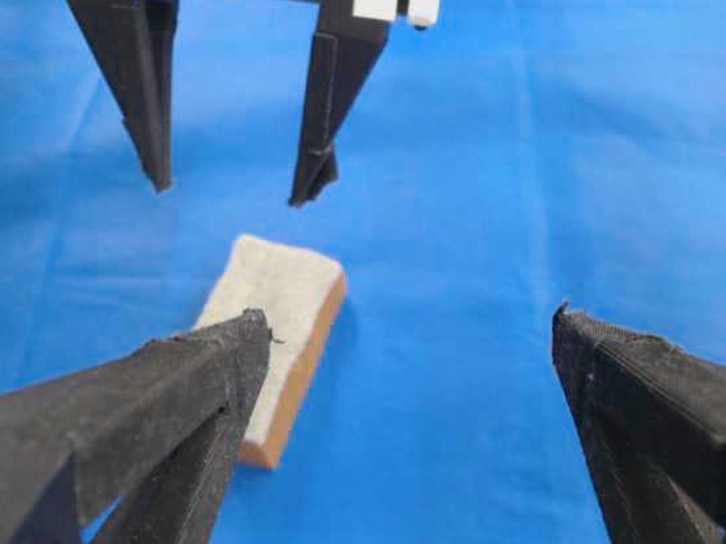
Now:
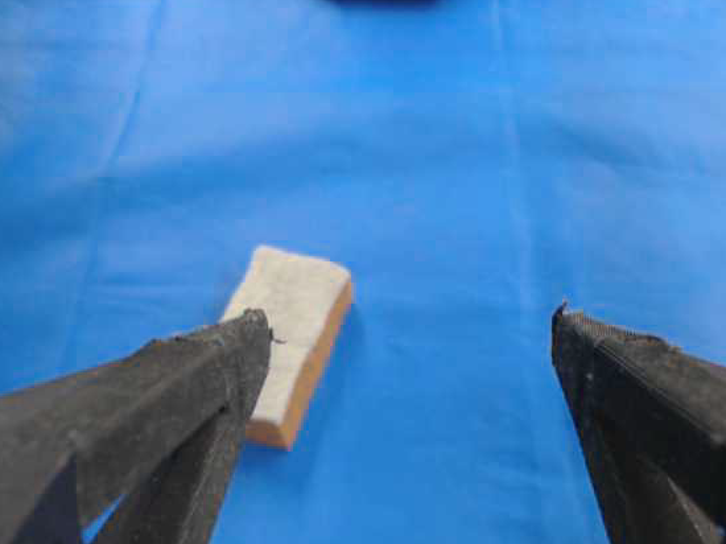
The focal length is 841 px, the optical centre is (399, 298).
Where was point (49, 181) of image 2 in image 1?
[9, 161]
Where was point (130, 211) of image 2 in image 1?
[98, 195]
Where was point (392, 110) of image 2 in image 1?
[388, 78]
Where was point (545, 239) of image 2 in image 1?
[559, 225]
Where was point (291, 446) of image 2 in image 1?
[276, 463]
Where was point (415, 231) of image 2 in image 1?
[414, 216]
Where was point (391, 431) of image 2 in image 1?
[388, 445]
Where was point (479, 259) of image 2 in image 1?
[486, 248]
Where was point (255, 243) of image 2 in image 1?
[236, 233]
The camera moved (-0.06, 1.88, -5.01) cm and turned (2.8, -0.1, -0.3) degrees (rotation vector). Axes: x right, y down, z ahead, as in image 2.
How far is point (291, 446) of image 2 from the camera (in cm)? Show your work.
Same point in image 1: (276, 463)
Lens distortion: small
Without the rotation = (276, 463) rotated by (-2.8, 0.1, 0.3) degrees = (275, 505)
Disparity in y = 505 - 446 = 59 px
Pixels from centre = 505 - 298 = 207 px
Depth = (focal length * move down - pixels from centre * move ahead) / disparity = (841 * 1.88 - 207 * (-5.01)) / 59 = (1581.08 - (-1037.07)) / 59 = 2618.15 / 59 = 44.4 cm
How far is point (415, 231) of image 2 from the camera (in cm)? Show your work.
Same point in image 1: (414, 216)
Lens distortion: small
Without the rotation = (414, 216) rotated by (-2.8, 0.1, 0.3) degrees = (416, 257)
Disparity in y = 257 - 231 = 26 px
Pixels from centre = 257 - 298 = -41 px
Depth = (focal length * move down - pixels from centre * move ahead) / disparity = (841 * 1.88 - (-41) * (-5.01)) / 26 = (1581.08 - 205.41) / 26 = 1375.67 / 26 = 52.9 cm
